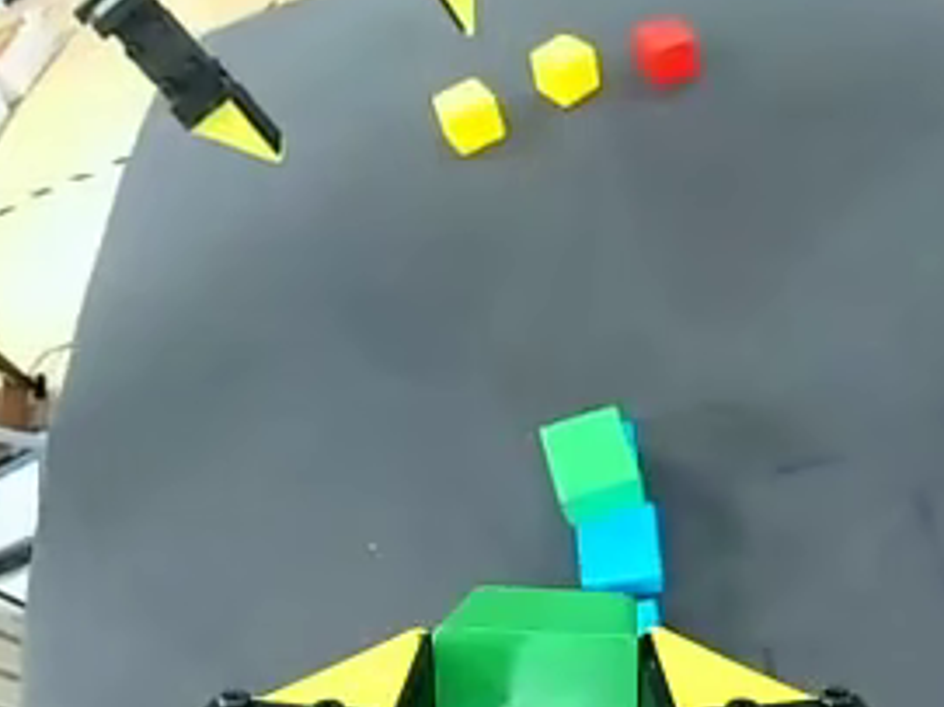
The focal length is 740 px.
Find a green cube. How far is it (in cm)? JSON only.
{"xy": [590, 451], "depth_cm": 26.1}
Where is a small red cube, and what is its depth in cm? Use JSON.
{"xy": [667, 50], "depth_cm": 42.5}
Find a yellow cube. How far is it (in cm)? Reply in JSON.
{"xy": [566, 67], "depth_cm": 42.7}
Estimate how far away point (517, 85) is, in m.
0.469
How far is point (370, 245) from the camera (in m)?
0.412
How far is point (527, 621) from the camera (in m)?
0.107
